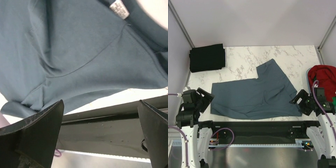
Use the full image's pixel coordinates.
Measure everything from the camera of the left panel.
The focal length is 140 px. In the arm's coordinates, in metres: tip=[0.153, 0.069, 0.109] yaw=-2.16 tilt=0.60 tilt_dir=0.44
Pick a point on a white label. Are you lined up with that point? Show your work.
White label: pixel (118, 8)
Spot straight below the gripper: (131, 68)
Gap right in the picture ≈ -0.026 m
Gap up in the picture ≈ 0.085 m
Picture right, in the arm's axes = (cos(yaw), sin(yaw)) = (cos(-2.16), sin(-2.16)) = (-0.556, -0.831)
Picture up, in the arm's axes = (-sin(yaw), cos(yaw)) = (0.831, -0.556)
Move = gap right × picture right + gap up × picture up = -0.026 × (-0.556, -0.831) + 0.085 × (0.831, -0.556) = (0.085, -0.026) m
New position = tip + move = (0.153, 0.069) + (0.085, -0.026) = (0.238, 0.043) m
Distance to move = √(0.085² + (-0.026)²) = 0.089 m
Lined up (within 0.02 m)? 0.089 ≥ 0.02, so no
